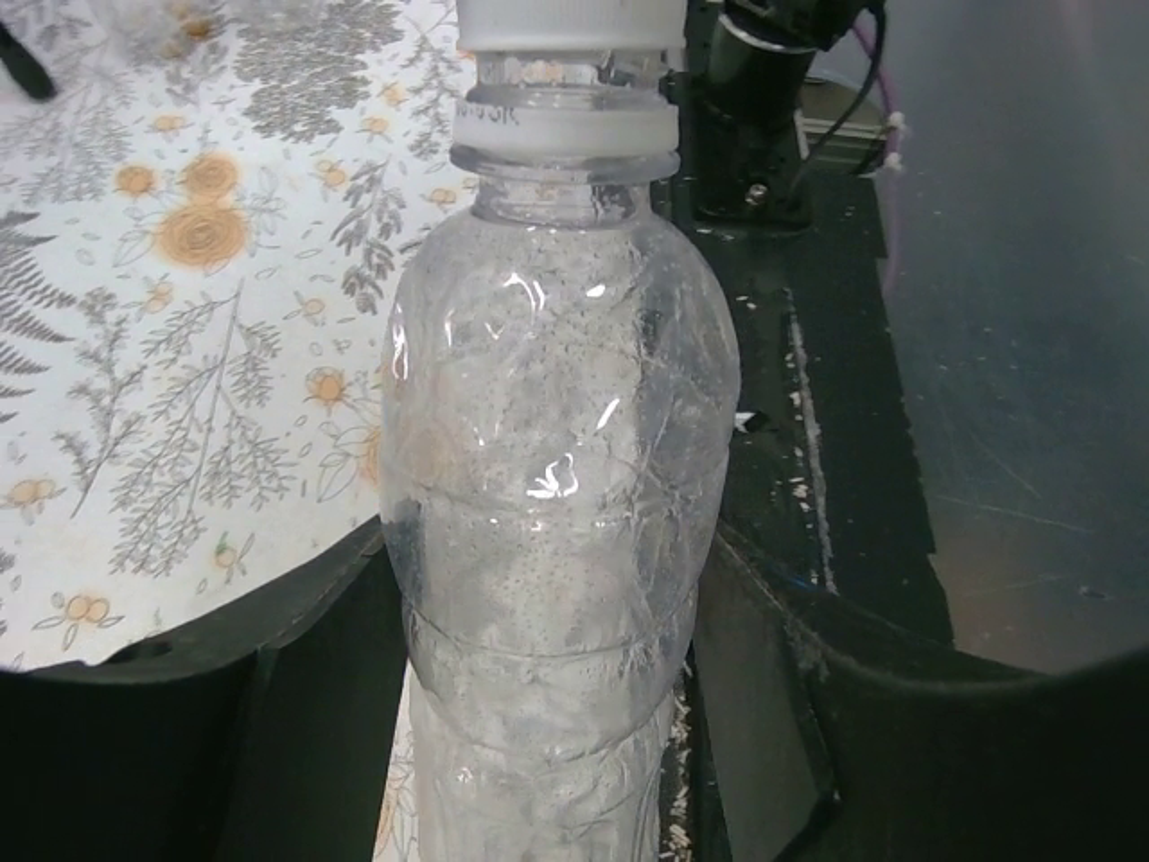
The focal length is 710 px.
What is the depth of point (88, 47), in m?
0.422
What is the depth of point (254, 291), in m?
0.357
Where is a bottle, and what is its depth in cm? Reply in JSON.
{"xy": [561, 360], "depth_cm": 9.2}
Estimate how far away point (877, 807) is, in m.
0.061
